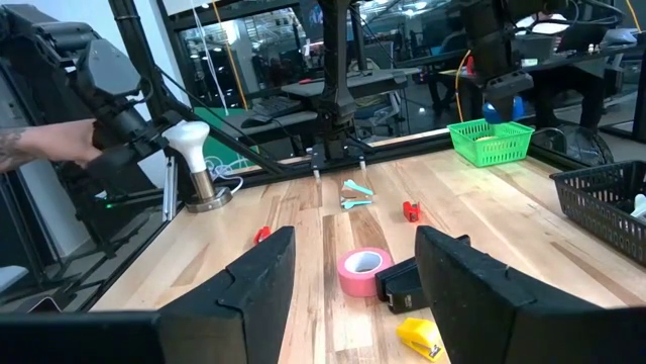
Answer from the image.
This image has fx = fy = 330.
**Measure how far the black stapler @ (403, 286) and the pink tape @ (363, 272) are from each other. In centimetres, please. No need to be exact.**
A string stretched from the black stapler @ (403, 286) to the pink tape @ (363, 272) would measure 5 cm.

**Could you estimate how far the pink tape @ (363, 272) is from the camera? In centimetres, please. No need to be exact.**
The camera sees the pink tape @ (363, 272) at a depth of 35 cm.

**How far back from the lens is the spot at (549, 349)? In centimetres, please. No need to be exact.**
The distance between the lens and the spot at (549, 349) is 5 cm.

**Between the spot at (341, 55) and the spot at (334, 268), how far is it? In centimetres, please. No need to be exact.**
The segment joining the spot at (334, 268) and the spot at (341, 55) has a length of 44 cm.

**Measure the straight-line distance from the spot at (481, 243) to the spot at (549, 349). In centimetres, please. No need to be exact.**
The 3D distance between the spot at (481, 243) and the spot at (549, 349) comes to 38 cm.

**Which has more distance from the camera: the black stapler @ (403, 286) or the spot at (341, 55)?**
Of the spot at (341, 55) and the black stapler @ (403, 286), the one with the larger depth is the spot at (341, 55).

